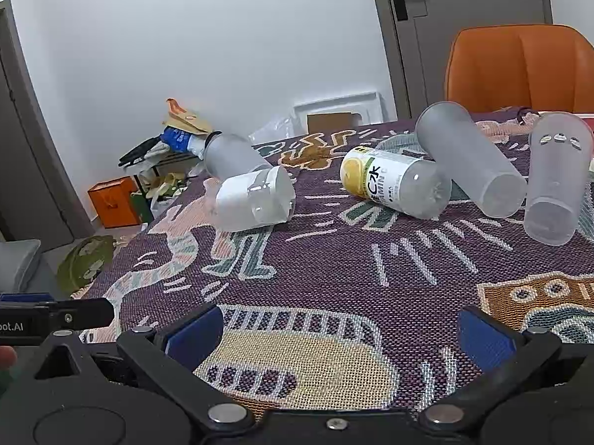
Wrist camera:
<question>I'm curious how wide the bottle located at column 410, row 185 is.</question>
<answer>The bottle located at column 410, row 185 has a width of 57 mm.</answer>
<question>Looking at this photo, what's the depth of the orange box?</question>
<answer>The camera sees the orange box at a depth of 2243 mm.</answer>
